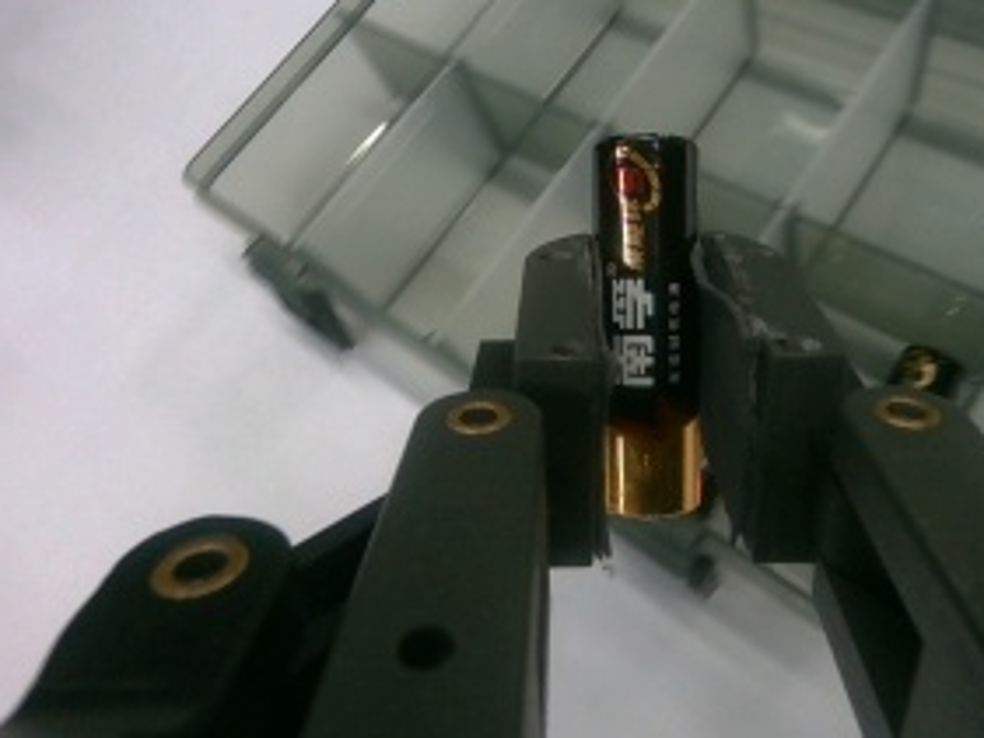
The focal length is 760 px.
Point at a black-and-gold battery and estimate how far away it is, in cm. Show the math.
Pixel: (646, 166)
Edges: (644, 134), (653, 515)
Span in pixels = √((653 - 644)² + (515 - 134)²) = 381 px
True span ≈ 4.5 cm
Distance from the camera = focal length · true span / span in pixels = 760 · 4.5 / 381 = 9.0 cm
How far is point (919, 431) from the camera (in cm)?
7.0
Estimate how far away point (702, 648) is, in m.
0.17
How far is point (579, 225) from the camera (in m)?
0.18
